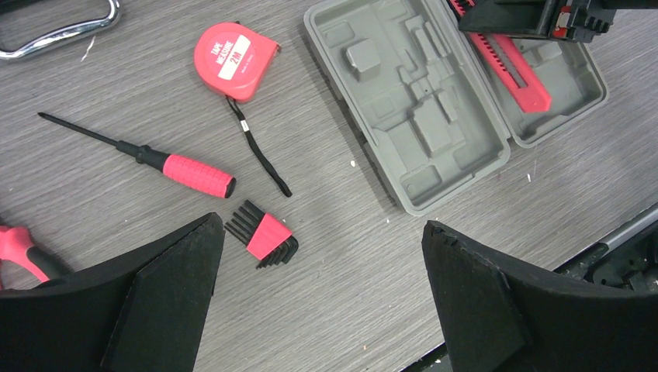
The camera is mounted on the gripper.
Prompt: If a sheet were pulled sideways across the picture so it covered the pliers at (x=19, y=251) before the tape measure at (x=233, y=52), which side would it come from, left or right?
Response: left

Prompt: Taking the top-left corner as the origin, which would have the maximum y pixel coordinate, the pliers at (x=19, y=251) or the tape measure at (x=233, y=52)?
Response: the pliers

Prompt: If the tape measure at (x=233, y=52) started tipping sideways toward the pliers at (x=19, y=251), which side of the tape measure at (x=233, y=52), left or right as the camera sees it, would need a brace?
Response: left

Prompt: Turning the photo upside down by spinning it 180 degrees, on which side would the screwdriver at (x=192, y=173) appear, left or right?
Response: right

